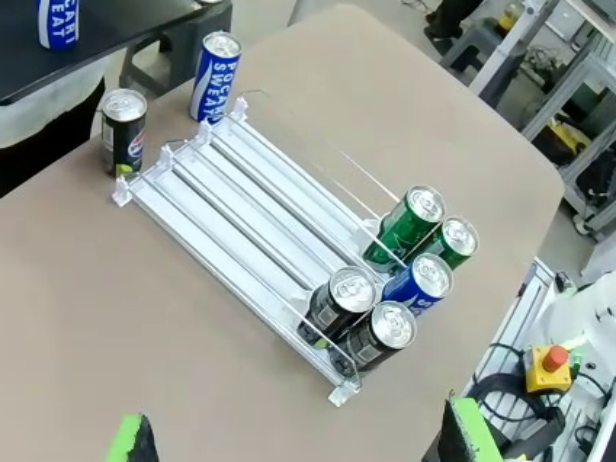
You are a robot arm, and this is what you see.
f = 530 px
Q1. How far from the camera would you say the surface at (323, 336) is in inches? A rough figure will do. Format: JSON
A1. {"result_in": 22}

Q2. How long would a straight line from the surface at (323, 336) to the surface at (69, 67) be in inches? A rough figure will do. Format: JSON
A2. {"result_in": 17}

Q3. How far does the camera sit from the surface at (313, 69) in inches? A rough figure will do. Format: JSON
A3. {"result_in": 35}

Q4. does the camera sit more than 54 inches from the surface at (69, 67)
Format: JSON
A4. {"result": false}

